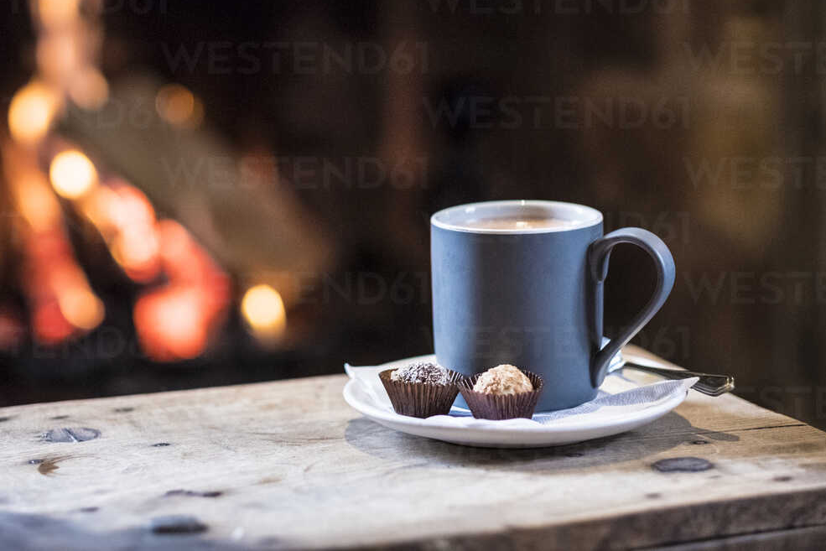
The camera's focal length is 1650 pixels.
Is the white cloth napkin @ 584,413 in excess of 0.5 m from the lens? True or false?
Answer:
true
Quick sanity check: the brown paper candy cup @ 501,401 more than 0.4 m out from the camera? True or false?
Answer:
true
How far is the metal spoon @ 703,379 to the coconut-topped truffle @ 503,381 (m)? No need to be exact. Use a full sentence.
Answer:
The segment joining the metal spoon @ 703,379 and the coconut-topped truffle @ 503,381 has a length of 0.12 m.
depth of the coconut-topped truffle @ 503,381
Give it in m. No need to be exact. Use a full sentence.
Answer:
Looking through the camera, the coconut-topped truffle @ 503,381 is about 0.77 m away.
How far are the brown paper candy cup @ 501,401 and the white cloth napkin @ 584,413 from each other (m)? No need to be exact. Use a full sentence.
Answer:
The distance from the brown paper candy cup @ 501,401 to the white cloth napkin @ 584,413 is 0.05 m.
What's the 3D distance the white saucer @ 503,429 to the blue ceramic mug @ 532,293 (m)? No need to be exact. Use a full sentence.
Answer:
The blue ceramic mug @ 532,293 lies at a distance from the white saucer @ 503,429 of about 0.07 m.
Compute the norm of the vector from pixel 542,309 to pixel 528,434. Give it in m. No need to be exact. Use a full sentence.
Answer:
As the crow flies, pixel 542,309 to pixel 528,434 is 0.07 m.
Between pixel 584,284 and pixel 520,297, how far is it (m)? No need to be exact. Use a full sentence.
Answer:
From pixel 520,297 to pixel 584,284 it is 0.04 m.
